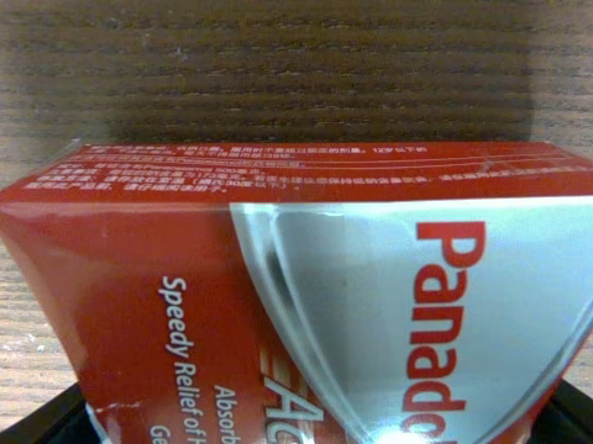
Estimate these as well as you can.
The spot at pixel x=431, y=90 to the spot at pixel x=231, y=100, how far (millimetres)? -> 37
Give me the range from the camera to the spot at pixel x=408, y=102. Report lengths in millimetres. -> 75
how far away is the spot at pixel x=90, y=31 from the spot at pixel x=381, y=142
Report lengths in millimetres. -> 56
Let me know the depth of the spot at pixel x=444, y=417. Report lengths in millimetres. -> 60
